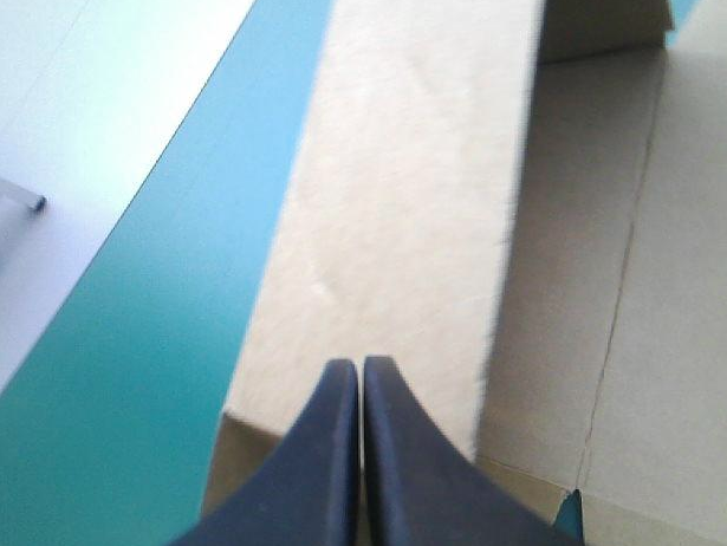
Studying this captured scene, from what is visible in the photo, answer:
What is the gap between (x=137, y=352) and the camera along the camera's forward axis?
0.497 metres

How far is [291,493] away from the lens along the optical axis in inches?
2.87

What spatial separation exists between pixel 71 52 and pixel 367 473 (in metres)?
0.783

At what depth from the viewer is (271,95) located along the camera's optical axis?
0.524m

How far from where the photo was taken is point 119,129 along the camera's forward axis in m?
0.641

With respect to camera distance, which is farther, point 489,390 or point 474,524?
point 489,390

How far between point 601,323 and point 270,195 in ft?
0.904

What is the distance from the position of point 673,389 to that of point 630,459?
0.156 ft

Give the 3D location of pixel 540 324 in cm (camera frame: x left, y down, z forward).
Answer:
(-11.5, 3.3, 38.5)

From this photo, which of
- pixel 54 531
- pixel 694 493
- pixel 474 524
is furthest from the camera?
pixel 54 531

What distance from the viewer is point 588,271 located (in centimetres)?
38.5

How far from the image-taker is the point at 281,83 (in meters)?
0.523

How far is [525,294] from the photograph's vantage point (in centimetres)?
39.0

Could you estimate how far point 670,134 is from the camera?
0.385 m

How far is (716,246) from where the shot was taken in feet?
1.178

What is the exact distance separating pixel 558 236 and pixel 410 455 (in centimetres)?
34.2

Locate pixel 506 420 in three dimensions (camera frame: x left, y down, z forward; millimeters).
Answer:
(-89, 92, 374)

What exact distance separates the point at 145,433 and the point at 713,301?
41.0 cm

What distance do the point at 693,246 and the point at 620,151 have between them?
0.257ft

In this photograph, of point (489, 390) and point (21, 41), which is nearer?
point (489, 390)

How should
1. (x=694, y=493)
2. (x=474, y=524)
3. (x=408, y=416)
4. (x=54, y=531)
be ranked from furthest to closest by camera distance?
(x=54, y=531), (x=694, y=493), (x=408, y=416), (x=474, y=524)

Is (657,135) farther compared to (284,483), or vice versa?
(657,135)

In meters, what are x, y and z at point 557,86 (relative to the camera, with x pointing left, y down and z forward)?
(-0.140, -0.135, 0.422)
